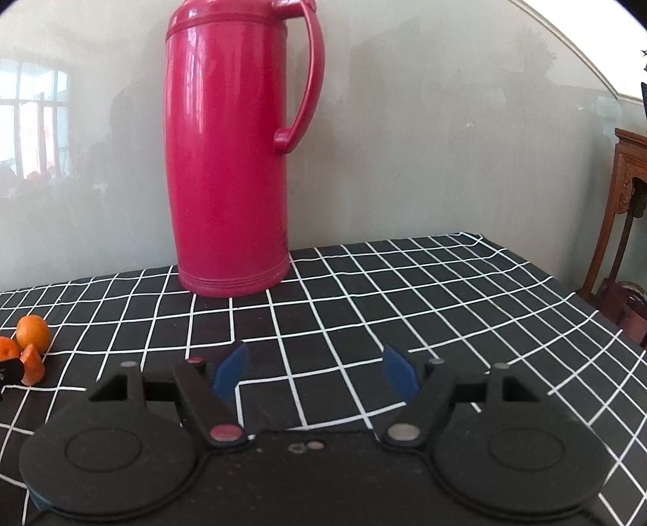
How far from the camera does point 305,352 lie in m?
0.23

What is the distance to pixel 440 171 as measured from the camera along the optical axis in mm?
449

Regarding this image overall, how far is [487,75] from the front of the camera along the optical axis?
0.39m

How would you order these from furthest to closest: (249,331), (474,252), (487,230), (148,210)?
(487,230)
(474,252)
(148,210)
(249,331)

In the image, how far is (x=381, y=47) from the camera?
0.34 meters

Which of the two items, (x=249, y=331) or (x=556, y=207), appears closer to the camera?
(x=249, y=331)

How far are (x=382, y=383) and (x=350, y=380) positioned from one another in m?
0.02

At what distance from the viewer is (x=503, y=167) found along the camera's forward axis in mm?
486

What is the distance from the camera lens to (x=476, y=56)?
14.68 inches

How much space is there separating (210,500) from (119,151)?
1.330 feet

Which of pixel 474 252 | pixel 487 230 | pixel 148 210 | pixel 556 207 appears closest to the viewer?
pixel 148 210

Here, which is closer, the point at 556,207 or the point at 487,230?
the point at 487,230

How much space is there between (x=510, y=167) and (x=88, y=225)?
2.425 feet

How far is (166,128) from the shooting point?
0.816ft

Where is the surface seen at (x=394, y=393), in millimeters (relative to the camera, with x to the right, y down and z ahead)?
(54, 82, 194)

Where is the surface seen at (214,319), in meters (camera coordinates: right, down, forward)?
(-0.094, 0.040, 0.265)

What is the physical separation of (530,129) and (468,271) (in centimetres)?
41.5

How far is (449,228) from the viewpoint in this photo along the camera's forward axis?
1.644ft

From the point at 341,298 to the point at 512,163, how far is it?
48.7 cm

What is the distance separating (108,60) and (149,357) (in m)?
0.37

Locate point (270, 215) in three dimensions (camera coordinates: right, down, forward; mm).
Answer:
(-46, -59, 292)

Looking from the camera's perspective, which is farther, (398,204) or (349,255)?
(398,204)

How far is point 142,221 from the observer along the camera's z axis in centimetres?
35.1
